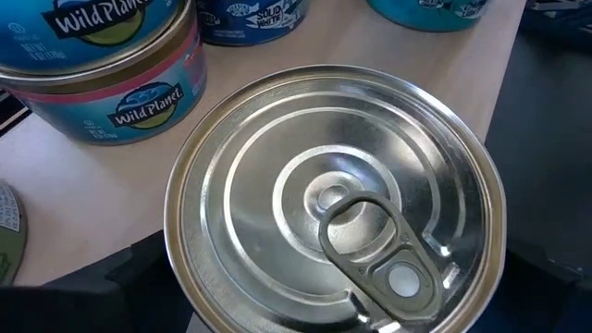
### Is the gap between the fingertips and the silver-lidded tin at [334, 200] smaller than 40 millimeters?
Yes.

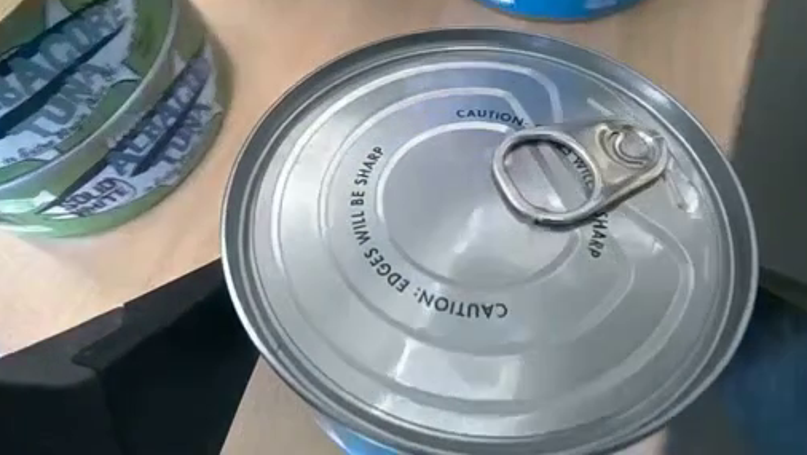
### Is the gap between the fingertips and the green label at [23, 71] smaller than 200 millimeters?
Yes.

